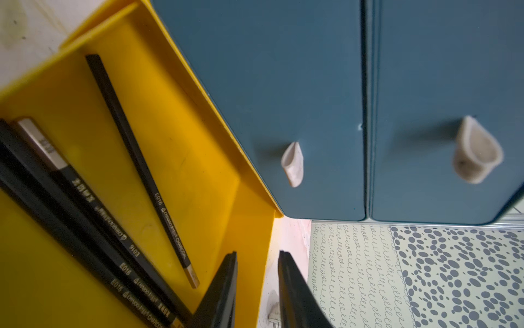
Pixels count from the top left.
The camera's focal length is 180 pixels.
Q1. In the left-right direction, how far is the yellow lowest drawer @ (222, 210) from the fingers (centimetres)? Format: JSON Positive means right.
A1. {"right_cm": -4.0}

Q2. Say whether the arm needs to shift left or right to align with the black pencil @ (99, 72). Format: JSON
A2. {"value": "left"}

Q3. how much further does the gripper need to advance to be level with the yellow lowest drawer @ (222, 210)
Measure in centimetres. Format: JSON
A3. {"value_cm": 9.9}

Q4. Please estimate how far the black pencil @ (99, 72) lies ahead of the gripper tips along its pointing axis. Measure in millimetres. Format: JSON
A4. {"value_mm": 54}

